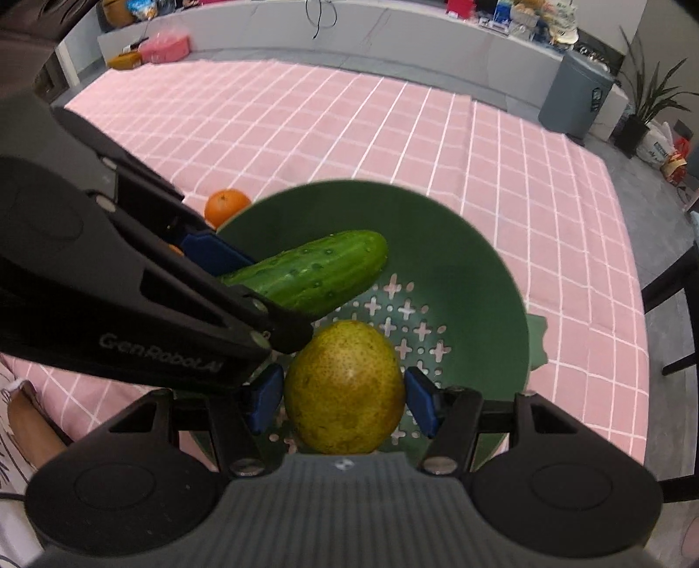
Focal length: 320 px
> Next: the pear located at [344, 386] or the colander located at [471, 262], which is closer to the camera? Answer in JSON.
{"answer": "pear"}
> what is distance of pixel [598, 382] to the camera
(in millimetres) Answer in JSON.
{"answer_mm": 220}
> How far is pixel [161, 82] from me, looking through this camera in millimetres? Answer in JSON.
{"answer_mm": 455}
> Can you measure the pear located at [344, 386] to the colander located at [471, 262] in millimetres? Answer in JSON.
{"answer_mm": 120}
